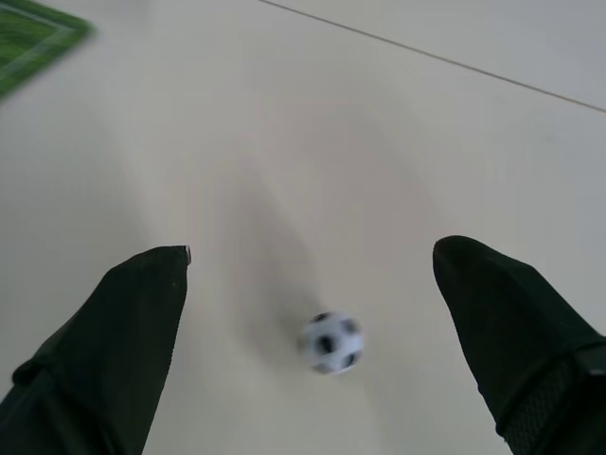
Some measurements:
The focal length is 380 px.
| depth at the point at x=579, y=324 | 61 mm. |
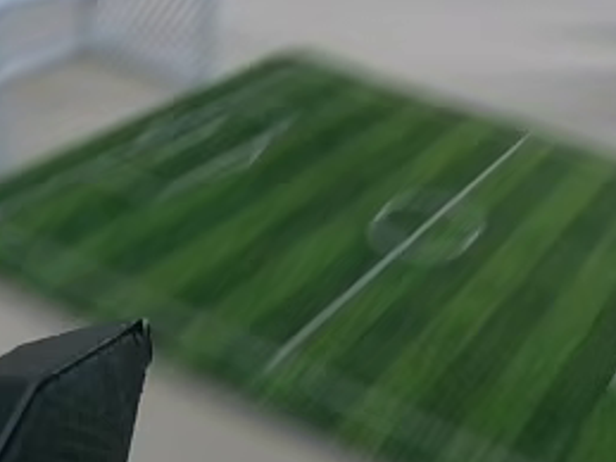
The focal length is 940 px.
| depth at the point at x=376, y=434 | 211 mm. |
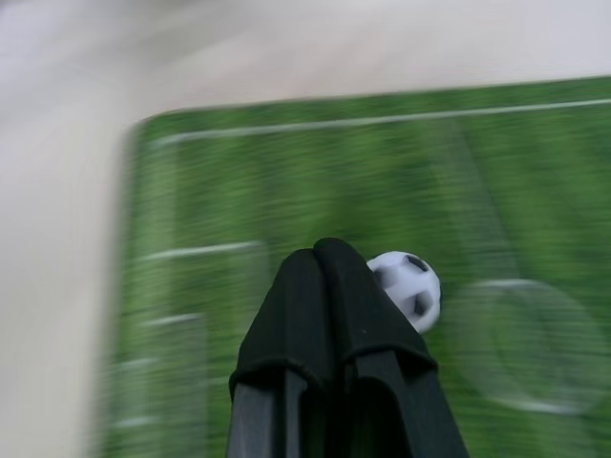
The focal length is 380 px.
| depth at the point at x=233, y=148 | 152 mm. |
